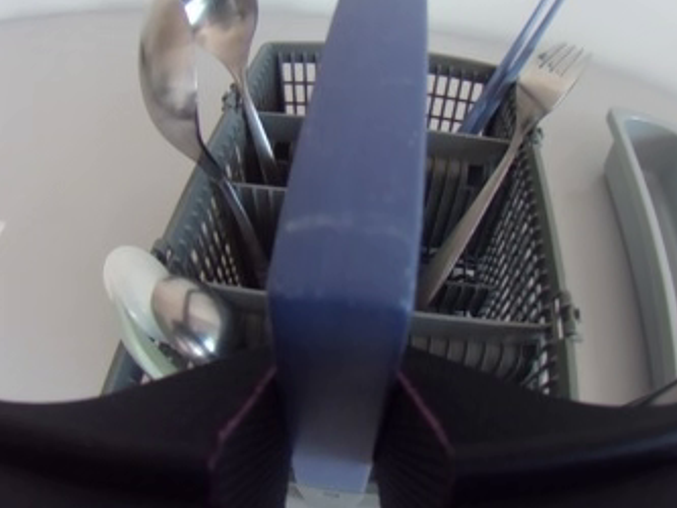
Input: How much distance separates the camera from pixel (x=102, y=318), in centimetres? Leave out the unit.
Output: 27
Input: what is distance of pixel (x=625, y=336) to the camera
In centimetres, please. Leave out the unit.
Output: 28
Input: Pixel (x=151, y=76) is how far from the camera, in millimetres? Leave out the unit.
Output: 157
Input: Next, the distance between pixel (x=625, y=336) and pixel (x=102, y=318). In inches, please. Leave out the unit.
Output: 14
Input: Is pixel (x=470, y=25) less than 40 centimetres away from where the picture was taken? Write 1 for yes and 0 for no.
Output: 0
